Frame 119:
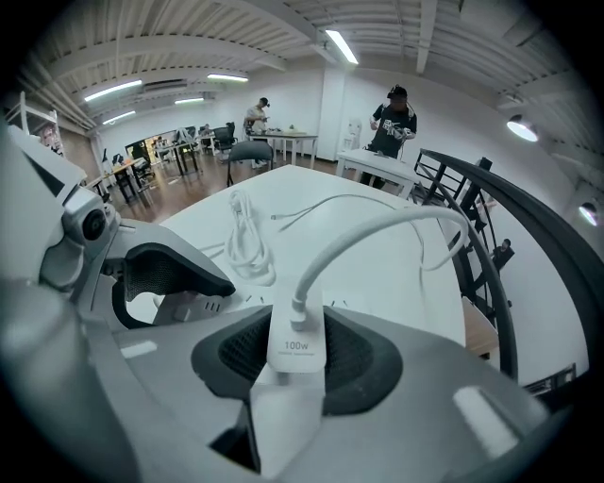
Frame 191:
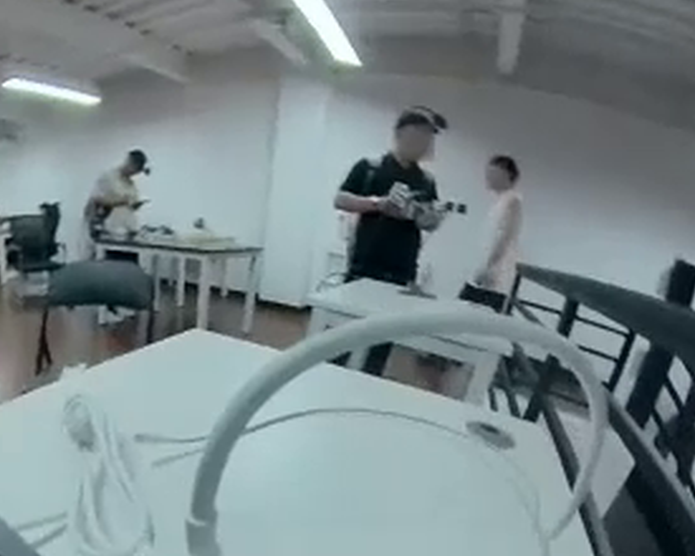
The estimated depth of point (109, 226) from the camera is 299.9 cm.
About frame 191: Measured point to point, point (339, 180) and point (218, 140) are 144.1 cm apart.
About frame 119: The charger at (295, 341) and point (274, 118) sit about 491.5 cm from each other.
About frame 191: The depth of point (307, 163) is 402.3 cm.
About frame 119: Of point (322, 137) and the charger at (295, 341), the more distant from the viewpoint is point (322, 137).
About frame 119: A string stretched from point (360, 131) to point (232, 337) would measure 400.2 cm.
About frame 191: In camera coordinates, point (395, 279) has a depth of 197.2 cm.
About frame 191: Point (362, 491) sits 29.9 cm from the camera.
